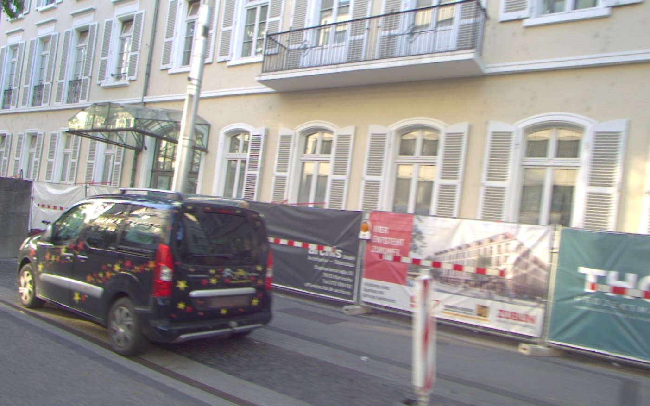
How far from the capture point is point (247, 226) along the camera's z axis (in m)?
5.66

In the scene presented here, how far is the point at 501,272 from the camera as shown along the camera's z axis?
7.40m

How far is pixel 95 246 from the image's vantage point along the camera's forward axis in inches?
229

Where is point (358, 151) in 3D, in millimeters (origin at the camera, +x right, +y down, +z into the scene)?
(774, -1113, 10350)

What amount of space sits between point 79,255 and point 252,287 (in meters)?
2.14

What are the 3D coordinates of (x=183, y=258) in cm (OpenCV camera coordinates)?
(-153, 58, 508)

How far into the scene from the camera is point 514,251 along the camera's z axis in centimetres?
736

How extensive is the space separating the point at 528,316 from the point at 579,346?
841mm

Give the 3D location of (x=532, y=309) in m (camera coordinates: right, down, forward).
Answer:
(3.37, 1.66, 7.09)

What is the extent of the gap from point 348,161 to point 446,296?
21.8 ft

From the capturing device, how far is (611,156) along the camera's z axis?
24.0ft

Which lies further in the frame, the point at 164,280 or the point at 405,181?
the point at 405,181

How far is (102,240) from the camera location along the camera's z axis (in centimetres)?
563

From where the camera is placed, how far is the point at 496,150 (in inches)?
333

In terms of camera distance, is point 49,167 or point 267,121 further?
point 49,167

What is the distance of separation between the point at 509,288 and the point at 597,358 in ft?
5.61

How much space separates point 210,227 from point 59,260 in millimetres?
2270

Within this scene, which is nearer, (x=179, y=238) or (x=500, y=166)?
(x=179, y=238)

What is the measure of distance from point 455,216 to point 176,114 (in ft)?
31.5

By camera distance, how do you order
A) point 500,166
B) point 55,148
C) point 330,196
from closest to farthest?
point 500,166 < point 330,196 < point 55,148

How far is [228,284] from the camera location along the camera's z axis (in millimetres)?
5428

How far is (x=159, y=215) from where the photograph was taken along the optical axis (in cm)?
516

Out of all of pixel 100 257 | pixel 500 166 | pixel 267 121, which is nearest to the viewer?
pixel 100 257
